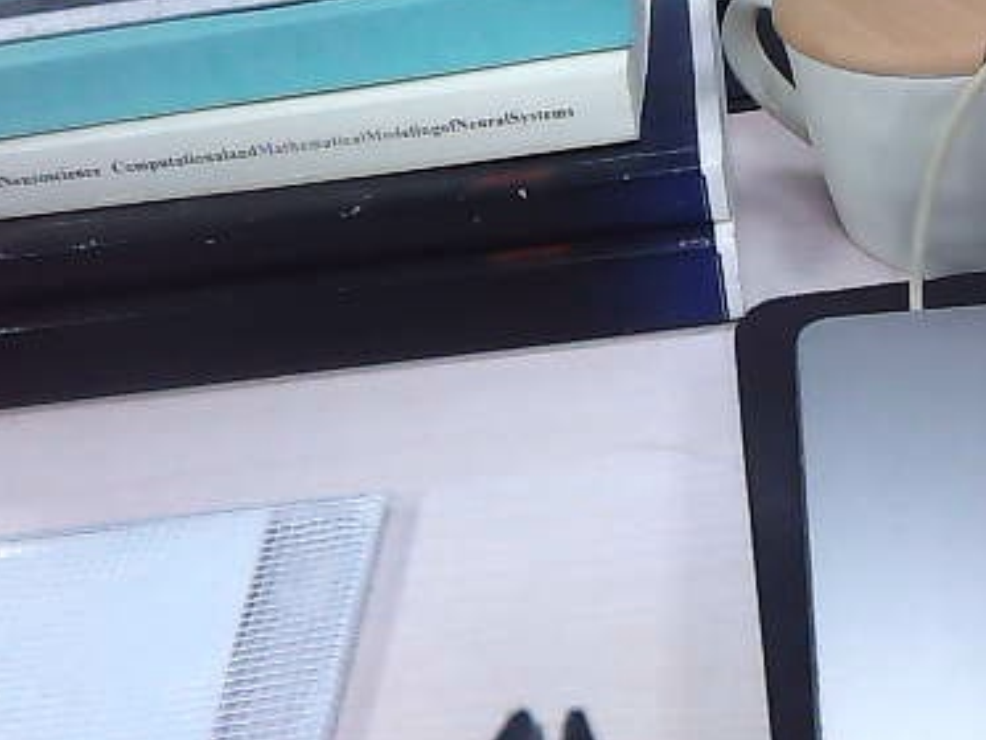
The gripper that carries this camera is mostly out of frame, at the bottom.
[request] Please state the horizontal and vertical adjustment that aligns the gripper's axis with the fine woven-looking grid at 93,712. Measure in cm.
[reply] 12.3 centimeters to the left, 14.7 centimeters down
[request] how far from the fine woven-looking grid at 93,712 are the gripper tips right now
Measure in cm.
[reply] 22.2 centimeters
